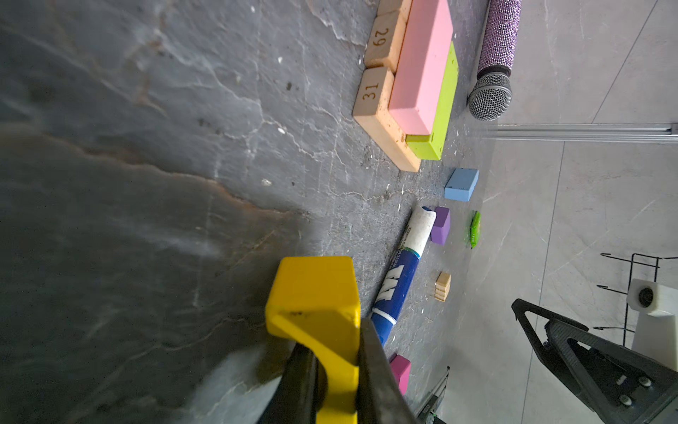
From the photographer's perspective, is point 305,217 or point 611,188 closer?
point 305,217

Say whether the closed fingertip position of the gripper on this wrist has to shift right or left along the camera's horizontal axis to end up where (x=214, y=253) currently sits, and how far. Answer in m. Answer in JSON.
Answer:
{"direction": "left", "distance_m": 0.038}

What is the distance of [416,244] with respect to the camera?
19.3 centimetres

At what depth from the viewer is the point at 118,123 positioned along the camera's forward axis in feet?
0.173

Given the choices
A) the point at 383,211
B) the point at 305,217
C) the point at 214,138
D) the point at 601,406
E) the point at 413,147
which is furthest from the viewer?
the point at 601,406

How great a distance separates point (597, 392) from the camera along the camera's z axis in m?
0.207

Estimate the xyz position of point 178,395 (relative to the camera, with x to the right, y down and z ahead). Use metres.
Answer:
(-0.049, 0.056, 0.073)

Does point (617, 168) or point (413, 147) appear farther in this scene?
point (617, 168)

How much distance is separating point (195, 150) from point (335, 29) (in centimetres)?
7.7

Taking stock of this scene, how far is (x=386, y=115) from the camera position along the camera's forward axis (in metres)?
0.121

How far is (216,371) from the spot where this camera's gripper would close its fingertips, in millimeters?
43

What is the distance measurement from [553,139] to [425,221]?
0.828 m

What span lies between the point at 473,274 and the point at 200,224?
33.04 inches

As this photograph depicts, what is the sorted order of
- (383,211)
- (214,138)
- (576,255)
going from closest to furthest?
(214,138), (383,211), (576,255)

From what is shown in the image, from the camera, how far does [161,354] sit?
0.067m

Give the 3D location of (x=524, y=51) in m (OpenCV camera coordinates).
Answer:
(0.446, -0.333, 0.564)

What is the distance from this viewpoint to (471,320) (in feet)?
2.317

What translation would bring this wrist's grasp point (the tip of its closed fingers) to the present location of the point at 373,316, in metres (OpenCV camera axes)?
(0.026, 0.027, 0.078)

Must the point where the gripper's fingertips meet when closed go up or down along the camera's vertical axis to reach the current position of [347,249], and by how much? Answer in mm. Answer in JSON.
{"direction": "up", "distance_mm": 24}

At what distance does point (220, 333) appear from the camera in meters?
0.081

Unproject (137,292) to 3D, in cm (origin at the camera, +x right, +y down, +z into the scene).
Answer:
(-5.1, 2.2, 6.0)

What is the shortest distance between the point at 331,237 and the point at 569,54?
0.749m

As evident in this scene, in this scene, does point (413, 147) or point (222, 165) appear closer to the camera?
point (222, 165)

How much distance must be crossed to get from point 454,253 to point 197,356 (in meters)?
0.465

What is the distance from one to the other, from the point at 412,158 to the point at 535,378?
2.573ft

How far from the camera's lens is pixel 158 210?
0.061 meters

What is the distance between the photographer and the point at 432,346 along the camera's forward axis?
0.415m
